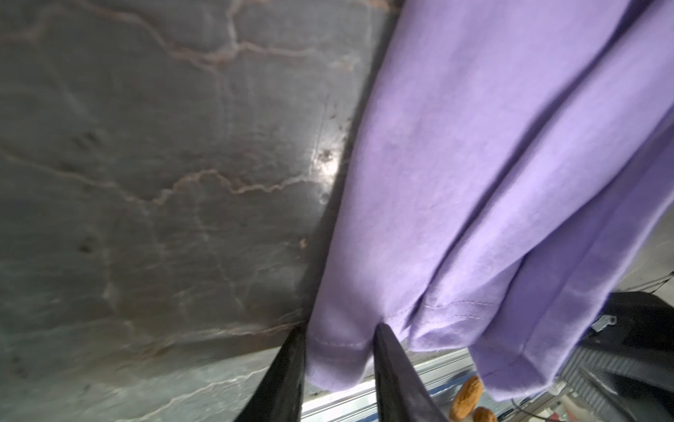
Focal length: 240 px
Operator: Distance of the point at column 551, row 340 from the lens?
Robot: 9.4 cm
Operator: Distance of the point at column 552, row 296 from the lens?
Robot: 9.3 cm
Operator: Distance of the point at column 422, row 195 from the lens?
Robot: 7.0 cm
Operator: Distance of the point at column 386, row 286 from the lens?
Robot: 8.7 cm
